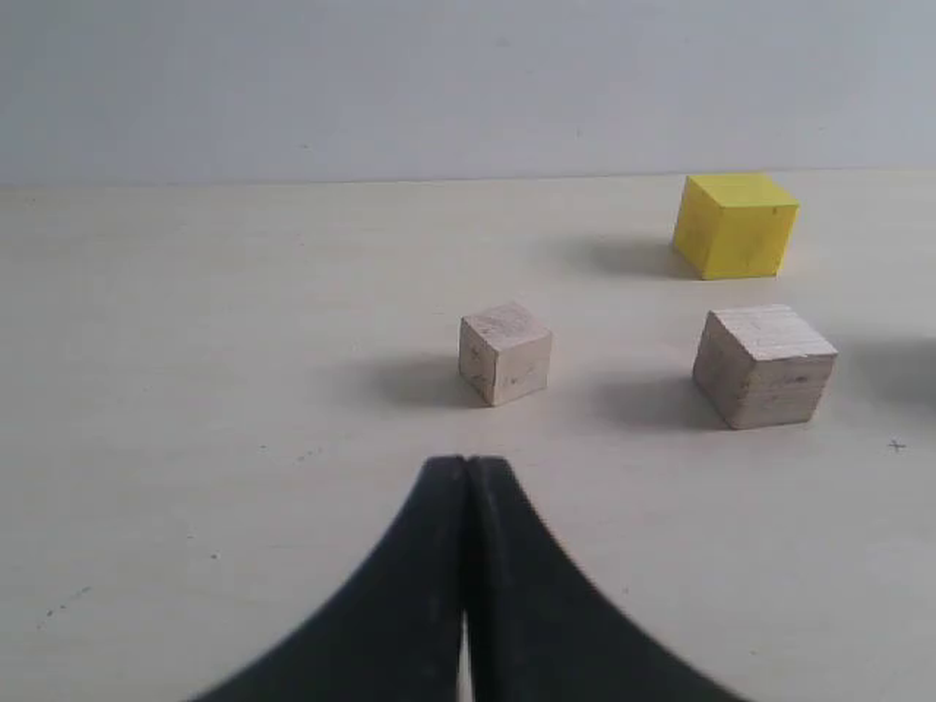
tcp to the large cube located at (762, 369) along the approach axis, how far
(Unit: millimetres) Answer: 246 millimetres
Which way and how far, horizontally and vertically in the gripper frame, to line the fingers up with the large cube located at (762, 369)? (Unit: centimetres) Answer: 15.5 centimetres to the right / 8.7 centimetres down
